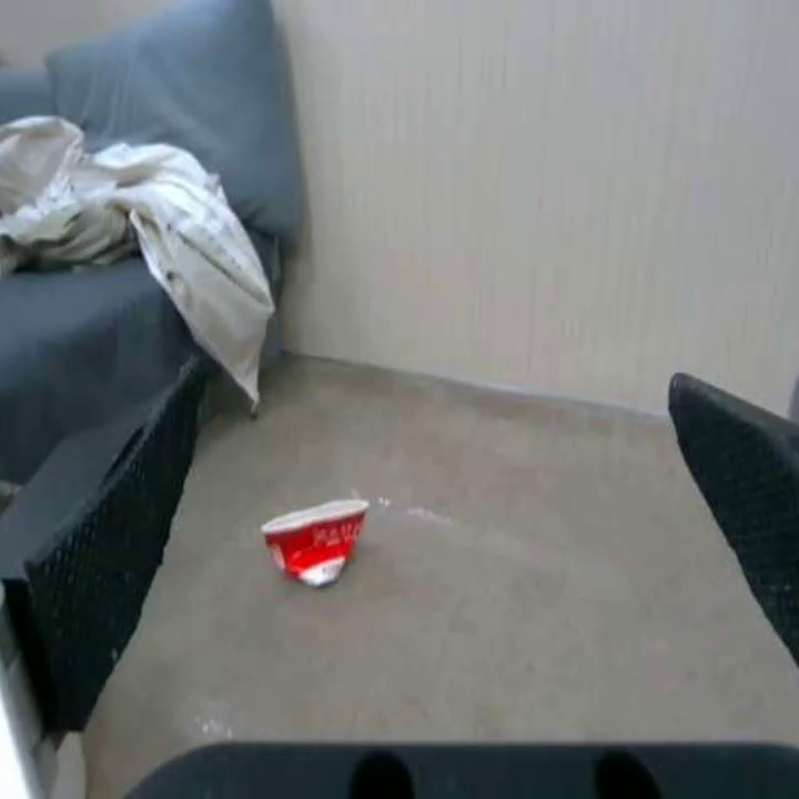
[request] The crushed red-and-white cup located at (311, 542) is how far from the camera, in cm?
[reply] 82.2 cm
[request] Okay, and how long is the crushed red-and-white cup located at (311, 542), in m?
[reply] 0.132 m
